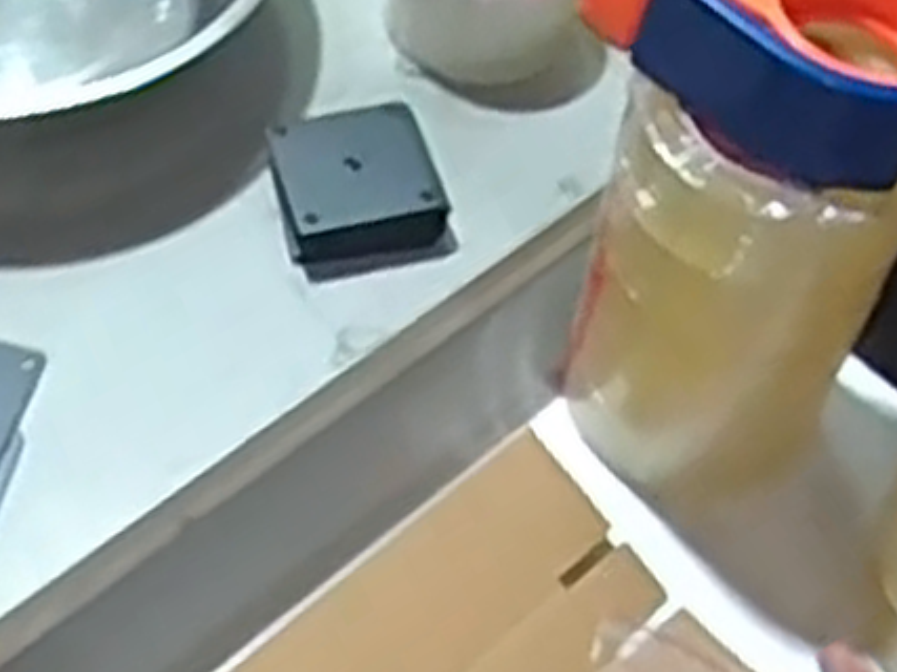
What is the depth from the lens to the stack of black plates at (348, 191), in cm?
68.3
